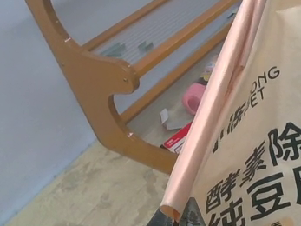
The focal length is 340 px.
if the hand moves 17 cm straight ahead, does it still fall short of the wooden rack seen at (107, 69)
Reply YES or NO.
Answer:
YES
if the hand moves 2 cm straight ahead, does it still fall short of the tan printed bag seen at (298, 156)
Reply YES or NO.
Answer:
YES
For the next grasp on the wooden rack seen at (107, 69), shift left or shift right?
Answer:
Left
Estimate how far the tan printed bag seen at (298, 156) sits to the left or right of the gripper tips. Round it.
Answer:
Right by 6 cm
